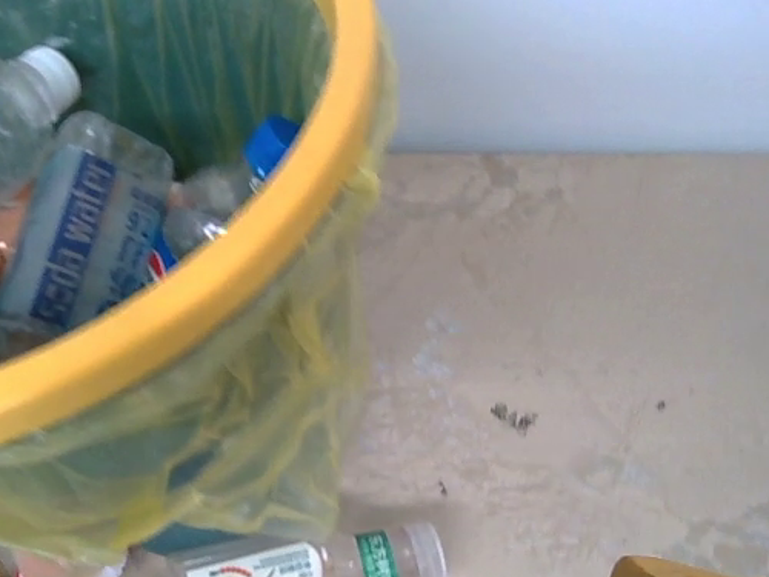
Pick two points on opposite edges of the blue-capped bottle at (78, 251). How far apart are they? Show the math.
Actual size ~ 5.6 cm
Endpoints: (22, 231), (147, 276)
Apparent size = sqrt((147 - 22)**2 + (276 - 231)**2) = 133 px
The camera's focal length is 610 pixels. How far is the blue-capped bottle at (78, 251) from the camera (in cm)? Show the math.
Depth = focal length * actual size / apparent size = 610 * 5.6 / 133 = 25.7 cm
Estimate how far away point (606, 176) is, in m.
0.528
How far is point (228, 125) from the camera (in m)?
0.332
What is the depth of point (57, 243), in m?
0.258
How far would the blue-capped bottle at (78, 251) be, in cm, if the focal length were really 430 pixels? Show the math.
Depth = focal length * actual size / apparent size = 430 * 5.6 / 133 = 18.1 cm
